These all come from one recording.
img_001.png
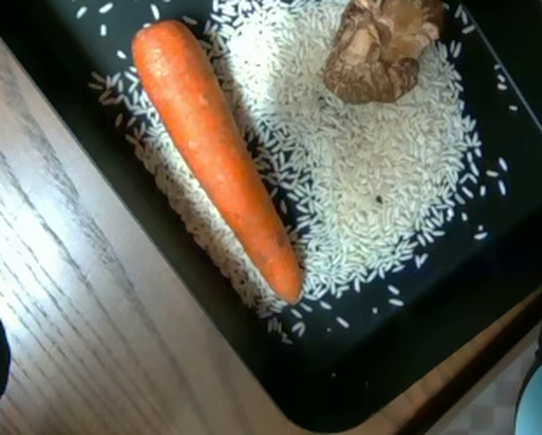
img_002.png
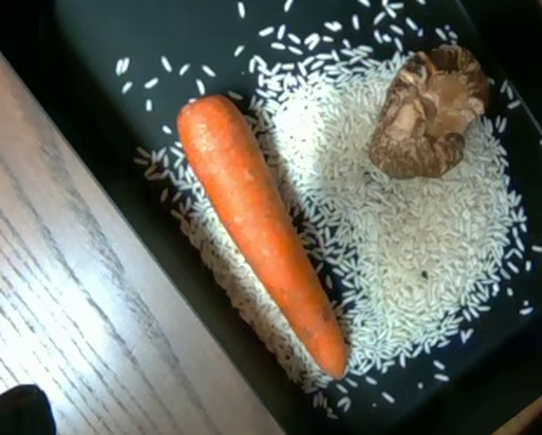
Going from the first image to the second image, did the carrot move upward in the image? no
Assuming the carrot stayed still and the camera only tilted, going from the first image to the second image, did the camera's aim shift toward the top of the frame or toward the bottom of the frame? toward the top of the frame
